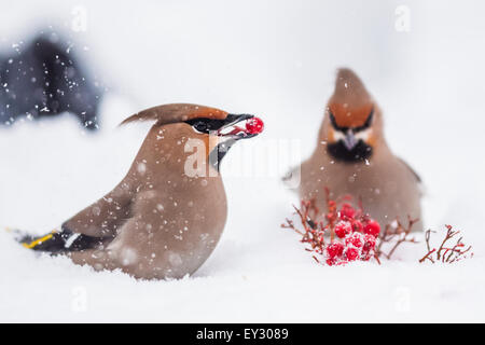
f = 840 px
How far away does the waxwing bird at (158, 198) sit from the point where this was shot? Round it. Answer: ~43 cm
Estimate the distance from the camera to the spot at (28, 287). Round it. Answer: ~41 cm
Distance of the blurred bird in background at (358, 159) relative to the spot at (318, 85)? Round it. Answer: ~6 cm
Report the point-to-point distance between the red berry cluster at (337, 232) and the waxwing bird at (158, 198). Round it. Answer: ~9 cm
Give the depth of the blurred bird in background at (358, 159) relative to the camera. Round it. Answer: ~53 cm
